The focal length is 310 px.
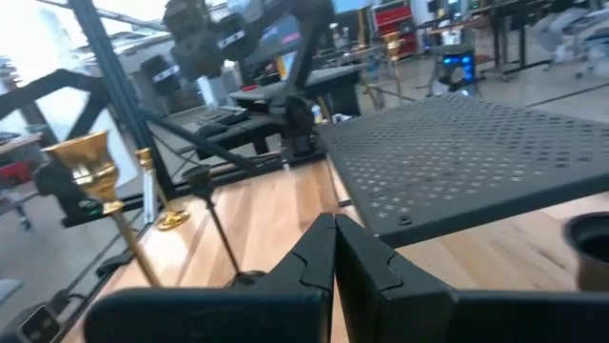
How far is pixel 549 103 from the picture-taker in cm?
296.8

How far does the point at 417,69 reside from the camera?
188.78 inches

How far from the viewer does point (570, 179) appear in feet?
0.637

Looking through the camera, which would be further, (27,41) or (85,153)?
(27,41)

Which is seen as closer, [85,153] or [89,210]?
[85,153]

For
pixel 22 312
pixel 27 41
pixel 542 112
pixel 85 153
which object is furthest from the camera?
pixel 27 41

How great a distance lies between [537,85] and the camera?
3.580m

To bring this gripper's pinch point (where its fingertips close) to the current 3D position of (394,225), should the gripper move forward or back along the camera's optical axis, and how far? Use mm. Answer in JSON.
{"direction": "forward", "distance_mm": 93}

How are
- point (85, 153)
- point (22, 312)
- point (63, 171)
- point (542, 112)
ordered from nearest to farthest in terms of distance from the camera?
point (85, 153)
point (542, 112)
point (22, 312)
point (63, 171)

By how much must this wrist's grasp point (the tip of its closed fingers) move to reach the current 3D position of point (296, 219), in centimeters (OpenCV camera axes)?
(-2.6, 5.8, 41.4)

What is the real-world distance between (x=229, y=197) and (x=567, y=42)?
4858 millimetres

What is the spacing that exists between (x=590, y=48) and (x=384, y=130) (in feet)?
15.337

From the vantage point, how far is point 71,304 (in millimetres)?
435

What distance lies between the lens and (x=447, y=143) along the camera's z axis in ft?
0.990

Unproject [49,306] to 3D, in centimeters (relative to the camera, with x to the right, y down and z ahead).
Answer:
(-32.8, 16.9, 39.1)

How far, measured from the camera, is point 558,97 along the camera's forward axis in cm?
306.0

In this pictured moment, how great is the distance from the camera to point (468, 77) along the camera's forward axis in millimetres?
3536

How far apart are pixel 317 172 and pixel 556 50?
4754mm

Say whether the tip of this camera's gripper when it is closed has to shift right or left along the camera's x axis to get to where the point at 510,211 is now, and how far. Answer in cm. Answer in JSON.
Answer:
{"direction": "right", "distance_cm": 11.9}

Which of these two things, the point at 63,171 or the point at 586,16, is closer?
the point at 63,171

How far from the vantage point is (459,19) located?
413.0cm

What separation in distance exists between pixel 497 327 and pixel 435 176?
226 mm

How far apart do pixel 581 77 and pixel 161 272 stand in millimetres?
4603

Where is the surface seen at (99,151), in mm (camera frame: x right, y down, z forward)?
(-114, -13, 170)

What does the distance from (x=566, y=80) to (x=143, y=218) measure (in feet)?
14.648

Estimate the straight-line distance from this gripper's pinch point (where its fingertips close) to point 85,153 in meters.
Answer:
0.143

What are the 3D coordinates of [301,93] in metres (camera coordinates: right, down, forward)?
(-0.011, -0.193, 0.746)
